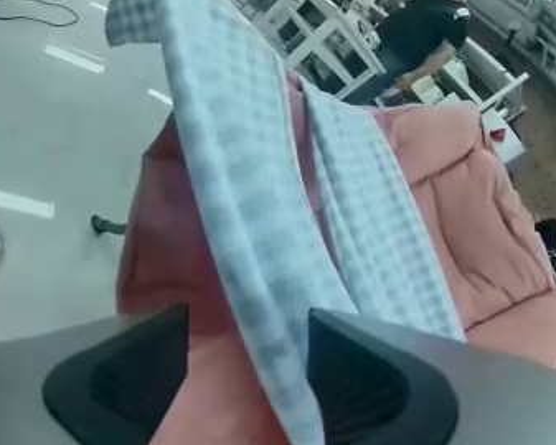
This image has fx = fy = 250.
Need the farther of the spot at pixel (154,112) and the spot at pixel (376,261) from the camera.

the spot at pixel (154,112)

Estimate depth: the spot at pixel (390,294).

281 millimetres

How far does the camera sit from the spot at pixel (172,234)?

253 millimetres

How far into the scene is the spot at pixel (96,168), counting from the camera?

626 millimetres

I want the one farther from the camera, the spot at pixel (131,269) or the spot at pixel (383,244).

the spot at pixel (383,244)

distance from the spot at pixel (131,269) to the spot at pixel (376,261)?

278 millimetres

